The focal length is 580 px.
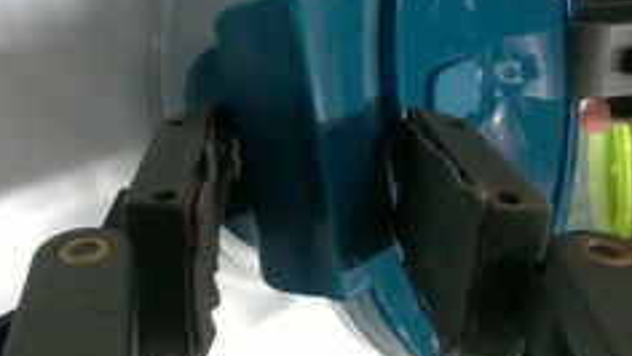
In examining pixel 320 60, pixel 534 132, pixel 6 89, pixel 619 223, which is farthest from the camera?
pixel 619 223

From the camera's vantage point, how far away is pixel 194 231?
2.86 inches

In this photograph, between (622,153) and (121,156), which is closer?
(121,156)

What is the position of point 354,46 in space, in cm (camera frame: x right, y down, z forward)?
(0.6, -2.1, 9.3)

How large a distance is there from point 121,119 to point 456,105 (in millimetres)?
77

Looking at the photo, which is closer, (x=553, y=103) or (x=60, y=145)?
(x=60, y=145)

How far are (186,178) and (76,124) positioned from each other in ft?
0.207

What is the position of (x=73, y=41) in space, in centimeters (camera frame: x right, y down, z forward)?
(-5.4, -3.1, 12.4)

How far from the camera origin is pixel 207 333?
3.21 inches

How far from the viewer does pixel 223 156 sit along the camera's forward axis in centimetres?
9.2

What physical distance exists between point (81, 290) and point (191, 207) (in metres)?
0.018

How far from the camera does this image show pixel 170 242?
70 mm

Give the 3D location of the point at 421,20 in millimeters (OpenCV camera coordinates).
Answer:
(20, -30, 111)

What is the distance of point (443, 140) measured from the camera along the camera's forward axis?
3.52 inches

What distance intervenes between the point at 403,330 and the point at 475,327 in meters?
0.033

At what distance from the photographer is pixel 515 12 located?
159 mm

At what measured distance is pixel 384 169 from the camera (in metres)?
0.101

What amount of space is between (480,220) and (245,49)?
0.043m

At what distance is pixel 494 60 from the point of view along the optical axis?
0.486 feet

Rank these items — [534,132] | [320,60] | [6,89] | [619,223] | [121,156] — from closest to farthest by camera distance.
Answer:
[320,60], [6,89], [121,156], [534,132], [619,223]

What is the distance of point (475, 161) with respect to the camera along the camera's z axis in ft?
0.274

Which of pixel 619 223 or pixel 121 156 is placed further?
pixel 619 223

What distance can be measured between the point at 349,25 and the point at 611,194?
313 millimetres
